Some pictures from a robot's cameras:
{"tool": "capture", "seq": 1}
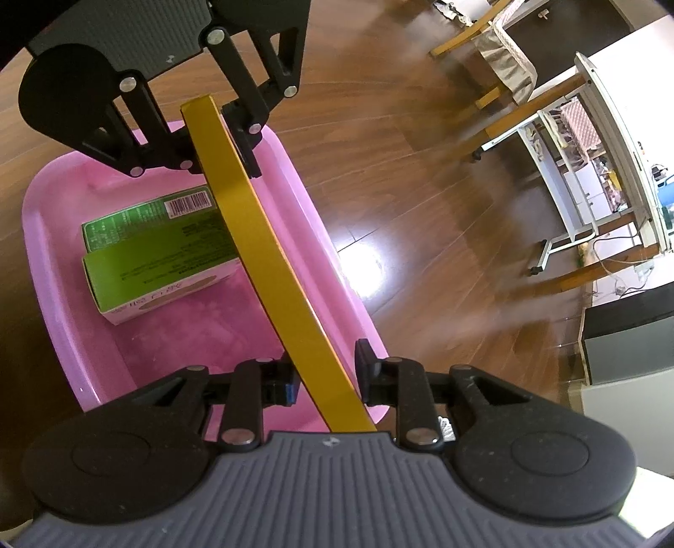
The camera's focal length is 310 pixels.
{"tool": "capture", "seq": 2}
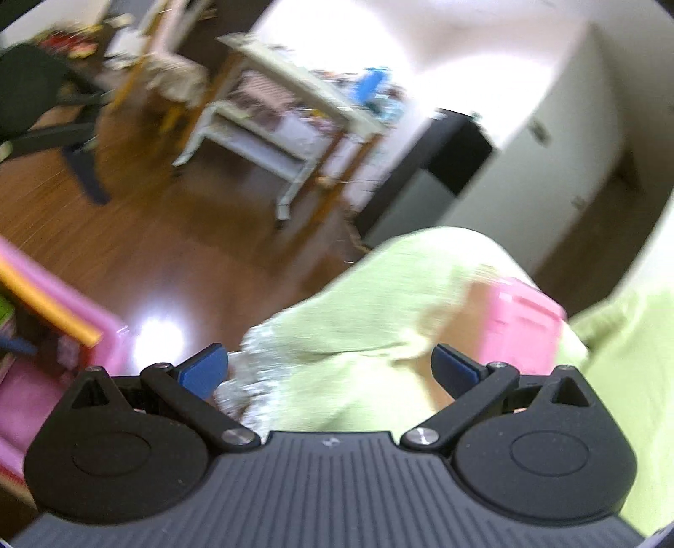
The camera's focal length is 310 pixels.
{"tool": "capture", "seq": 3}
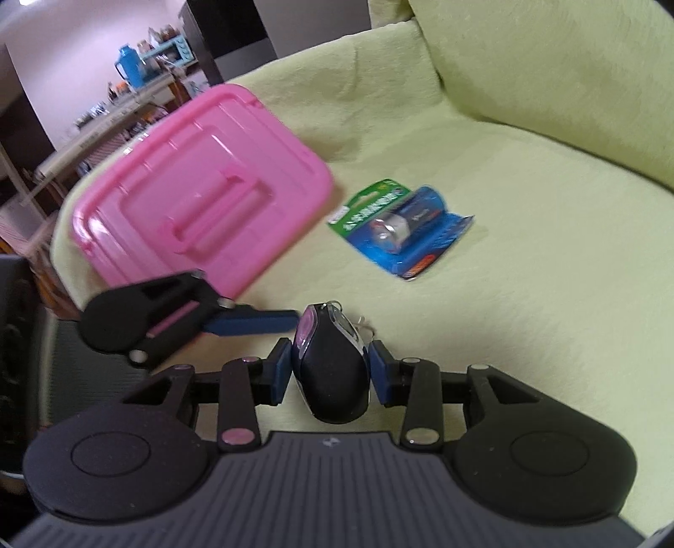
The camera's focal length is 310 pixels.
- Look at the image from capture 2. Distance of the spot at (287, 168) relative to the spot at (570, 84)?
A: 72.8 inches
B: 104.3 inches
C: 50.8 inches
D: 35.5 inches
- A: 72.8 inches
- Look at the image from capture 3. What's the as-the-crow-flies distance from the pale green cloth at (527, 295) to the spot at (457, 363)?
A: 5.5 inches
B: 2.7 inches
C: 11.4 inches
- B: 2.7 inches
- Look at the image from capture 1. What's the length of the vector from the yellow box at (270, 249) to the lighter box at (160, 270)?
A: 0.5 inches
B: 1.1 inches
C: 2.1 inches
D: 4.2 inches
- D: 4.2 inches
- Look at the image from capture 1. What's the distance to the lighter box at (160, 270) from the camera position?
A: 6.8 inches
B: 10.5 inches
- A: 6.8 inches
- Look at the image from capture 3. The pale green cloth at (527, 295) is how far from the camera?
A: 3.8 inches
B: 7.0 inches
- B: 7.0 inches
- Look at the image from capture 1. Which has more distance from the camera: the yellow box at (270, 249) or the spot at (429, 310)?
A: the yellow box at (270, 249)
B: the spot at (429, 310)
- B: the spot at (429, 310)
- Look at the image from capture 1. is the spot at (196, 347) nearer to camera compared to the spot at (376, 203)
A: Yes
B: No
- A: Yes
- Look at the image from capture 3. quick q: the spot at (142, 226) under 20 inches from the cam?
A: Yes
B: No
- A: Yes
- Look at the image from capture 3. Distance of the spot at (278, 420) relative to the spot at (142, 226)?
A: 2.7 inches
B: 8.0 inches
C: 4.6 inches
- B: 8.0 inches
